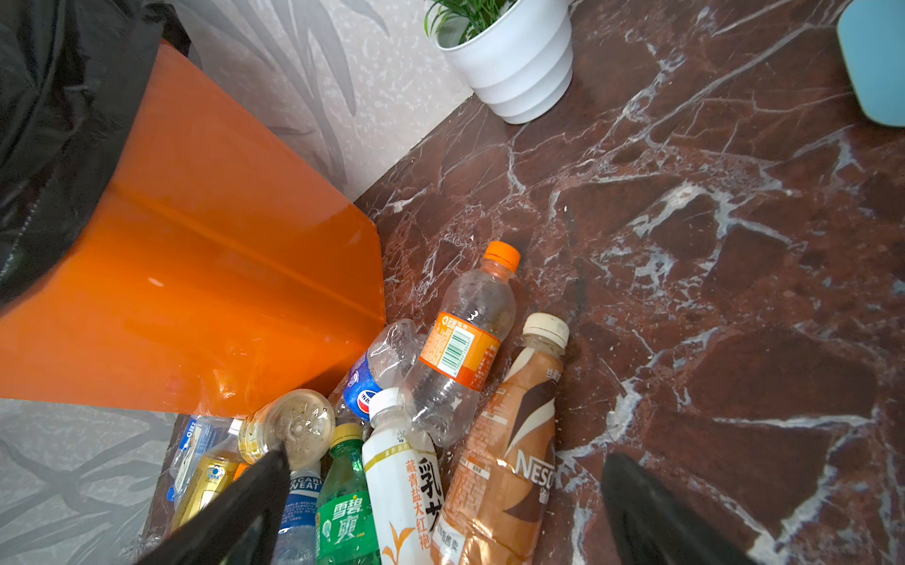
If this photo were turned upside down, would the brown bottle at (488, 524) show up to the left or right of the green Sprite bottle at (347, 534)?
=> Left.
If this photo were flipped top-to-bottom, on which side of centre would the bin at (209, 301) be: right or left?
=> Left.
Which direction of camera yaw, right or left, would take the bin at (209, 301) farther from the middle of the image?
=> Right.
Which sits closer to the frame's right border: the brown bottle at (488, 524) or the green Sprite bottle at (347, 534)?
=> The brown bottle.
